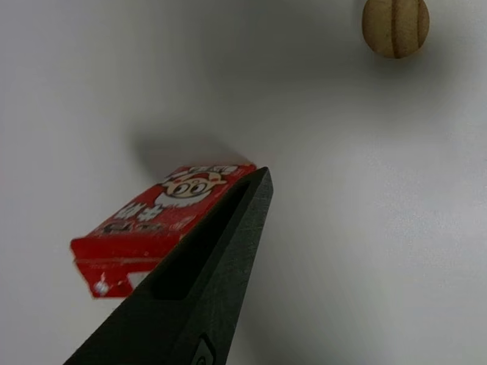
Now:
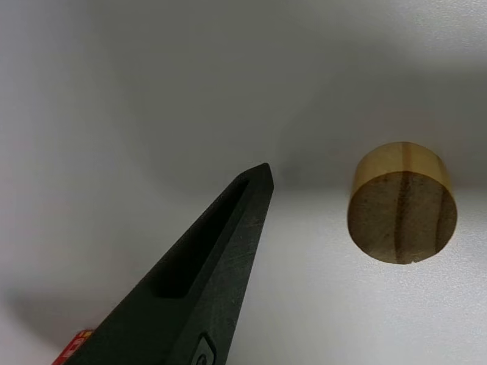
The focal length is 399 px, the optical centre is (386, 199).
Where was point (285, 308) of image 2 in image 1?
[325, 143]
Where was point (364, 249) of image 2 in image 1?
[375, 51]
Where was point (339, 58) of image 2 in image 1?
out of view
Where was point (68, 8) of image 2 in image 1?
out of view
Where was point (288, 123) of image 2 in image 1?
out of view
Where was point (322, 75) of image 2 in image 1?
out of view
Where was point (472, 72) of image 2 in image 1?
out of view
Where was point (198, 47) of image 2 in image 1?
out of view
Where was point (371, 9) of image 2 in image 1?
out of view
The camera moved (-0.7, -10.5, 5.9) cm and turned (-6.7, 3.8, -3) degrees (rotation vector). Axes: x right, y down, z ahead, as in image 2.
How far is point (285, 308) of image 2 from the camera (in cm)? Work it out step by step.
Match in image 1: (325, 143)
Lens distortion: small
Without the rotation = (325, 143) rotated by (6.7, -3.8, 3) degrees = (300, 89)
Parallax in y = 89 - 308 = -219 px
Pixels from centre = 89 - 199 = -110 px
Depth = (focal length * move down - pixels from centre * move ahead) / parallax = (399 * (-10.5) - (-110) * 5.9) / (-219) = (-4189.5 - (-649)) / (-219) = -3540.5 / (-219) = 16.2 cm
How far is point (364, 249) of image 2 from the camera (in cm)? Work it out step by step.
Match in image 1: (375, 51)
Lens distortion: small
Without the rotation = (375, 51) rotated by (6.7, -3.8, 3) degrees = (357, -7)
Parallax in y = -7 - 249 = -256 px
Pixels from centre = -7 - 199 = -206 px
Depth = (focal length * move down - pixels from centre * move ahead) / parallax = (399 * (-10.5) - (-206) * 5.9) / (-256) = (-4189.5 - (-1215.4)) / (-256) = -2974.1 / (-256) = 11.6 cm
